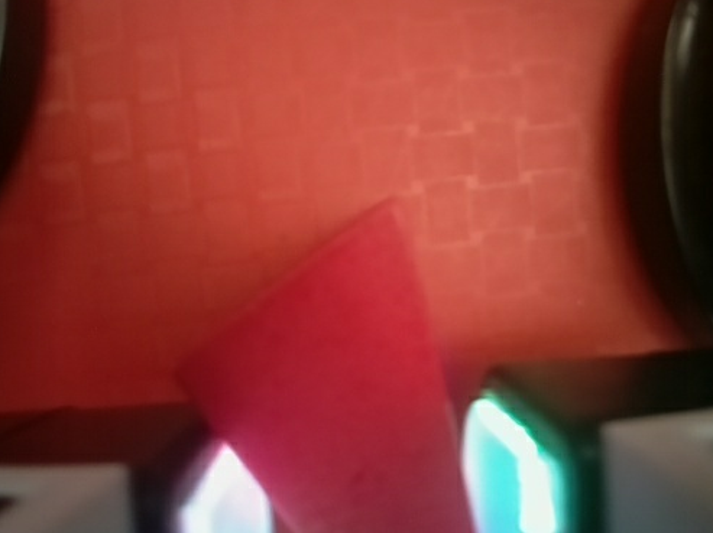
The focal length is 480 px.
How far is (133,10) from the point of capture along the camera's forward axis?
0.07 meters

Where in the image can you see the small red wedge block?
(344, 389)

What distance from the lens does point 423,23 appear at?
0.227ft

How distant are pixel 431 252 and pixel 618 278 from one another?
0.097 feet

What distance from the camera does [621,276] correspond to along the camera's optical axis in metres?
0.07

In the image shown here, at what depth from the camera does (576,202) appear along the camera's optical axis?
7.1 cm

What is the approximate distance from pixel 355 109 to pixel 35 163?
1.90 inches

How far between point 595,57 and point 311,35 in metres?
0.04

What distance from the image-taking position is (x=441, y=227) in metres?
0.07

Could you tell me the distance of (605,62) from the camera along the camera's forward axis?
0.07 metres

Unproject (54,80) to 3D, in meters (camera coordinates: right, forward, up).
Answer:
(-0.045, 0.068, 0.028)

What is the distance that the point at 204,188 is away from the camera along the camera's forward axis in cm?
7.0

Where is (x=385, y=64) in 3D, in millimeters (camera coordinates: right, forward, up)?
(4, 69, 30)

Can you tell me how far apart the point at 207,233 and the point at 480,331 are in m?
0.04

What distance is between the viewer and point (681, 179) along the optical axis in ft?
0.20
